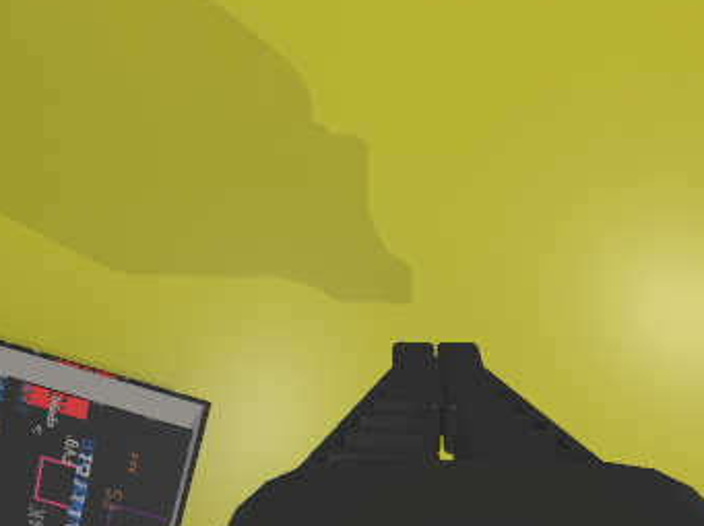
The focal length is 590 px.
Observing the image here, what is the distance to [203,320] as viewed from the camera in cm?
19.6

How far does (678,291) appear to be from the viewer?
177mm

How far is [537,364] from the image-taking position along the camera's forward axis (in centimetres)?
18.8

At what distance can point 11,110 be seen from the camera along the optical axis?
0.183 meters

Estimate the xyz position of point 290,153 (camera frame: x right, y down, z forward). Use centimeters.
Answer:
(-1.8, -3.3, 17.8)

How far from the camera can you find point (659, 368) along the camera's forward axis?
184 millimetres

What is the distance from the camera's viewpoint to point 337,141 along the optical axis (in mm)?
175

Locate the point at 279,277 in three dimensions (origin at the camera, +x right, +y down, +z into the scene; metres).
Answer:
(-0.022, 0.004, 0.189)

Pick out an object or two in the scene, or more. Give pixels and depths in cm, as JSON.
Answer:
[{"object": "book", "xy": [13, 491], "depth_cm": 20.1}]

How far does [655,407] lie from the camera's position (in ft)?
0.617

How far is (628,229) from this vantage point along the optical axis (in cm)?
17.3
